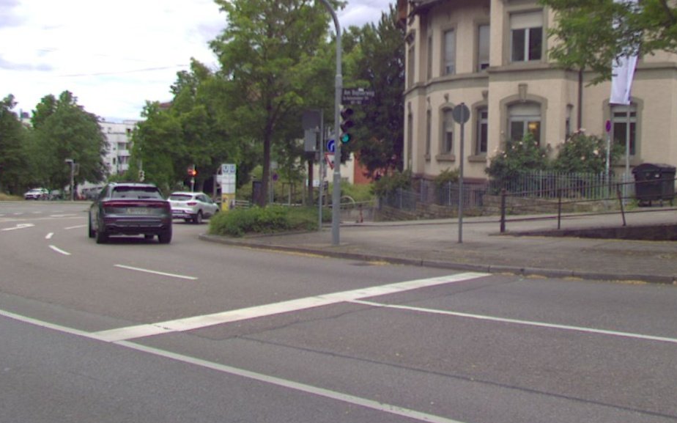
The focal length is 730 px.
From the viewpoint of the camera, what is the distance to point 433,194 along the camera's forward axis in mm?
32060

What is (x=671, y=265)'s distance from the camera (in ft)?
35.5

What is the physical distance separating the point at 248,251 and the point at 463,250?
624 centimetres

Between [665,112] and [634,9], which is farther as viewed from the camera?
[665,112]

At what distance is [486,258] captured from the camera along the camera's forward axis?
13084 mm

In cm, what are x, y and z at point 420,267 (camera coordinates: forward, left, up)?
(1326, -150, -98)

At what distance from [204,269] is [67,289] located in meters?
3.03

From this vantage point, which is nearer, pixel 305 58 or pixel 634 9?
pixel 634 9

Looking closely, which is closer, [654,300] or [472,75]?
[654,300]

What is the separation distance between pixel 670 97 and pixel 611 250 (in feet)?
51.4

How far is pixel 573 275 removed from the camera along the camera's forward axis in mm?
11052

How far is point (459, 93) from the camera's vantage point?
106 ft

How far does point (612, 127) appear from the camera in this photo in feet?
76.6

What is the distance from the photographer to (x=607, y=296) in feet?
30.4

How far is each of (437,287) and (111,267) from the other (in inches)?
273

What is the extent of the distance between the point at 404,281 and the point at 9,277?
6678 mm

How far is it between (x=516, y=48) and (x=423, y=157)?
28.0ft

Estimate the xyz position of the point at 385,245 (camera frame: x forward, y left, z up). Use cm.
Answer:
(1668, -108, -73)

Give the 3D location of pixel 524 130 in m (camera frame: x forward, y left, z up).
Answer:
(28.71, -7.45, 3.14)

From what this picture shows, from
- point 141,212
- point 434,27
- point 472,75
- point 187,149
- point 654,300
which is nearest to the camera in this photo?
point 654,300

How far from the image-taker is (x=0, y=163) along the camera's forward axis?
6502cm

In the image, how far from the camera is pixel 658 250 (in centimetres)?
1289

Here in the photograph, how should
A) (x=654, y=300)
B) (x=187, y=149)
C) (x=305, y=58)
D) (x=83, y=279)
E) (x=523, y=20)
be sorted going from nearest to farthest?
(x=654, y=300) < (x=83, y=279) < (x=305, y=58) < (x=523, y=20) < (x=187, y=149)
